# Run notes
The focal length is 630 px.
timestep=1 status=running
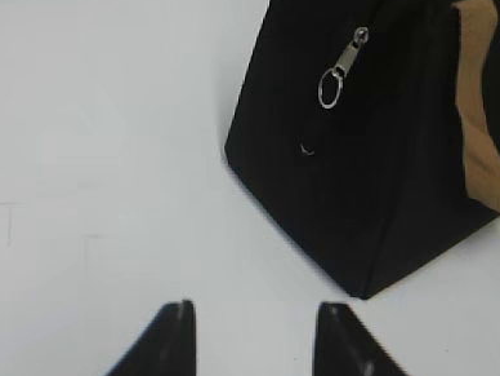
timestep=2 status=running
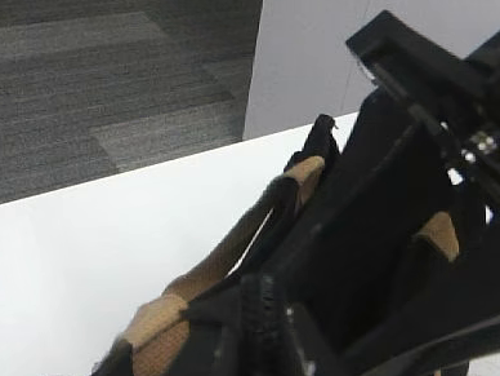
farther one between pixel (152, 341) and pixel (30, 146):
Pixel (30, 146).
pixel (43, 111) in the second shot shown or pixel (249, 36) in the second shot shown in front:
Pixel (43, 111) in the second shot shown.
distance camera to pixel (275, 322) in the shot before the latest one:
15.8 inches.
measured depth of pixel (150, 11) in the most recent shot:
105.3 inches.
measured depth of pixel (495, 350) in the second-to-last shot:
15.7 inches.
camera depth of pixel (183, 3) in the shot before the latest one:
24.4 inches.
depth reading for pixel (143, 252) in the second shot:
19.9 inches.
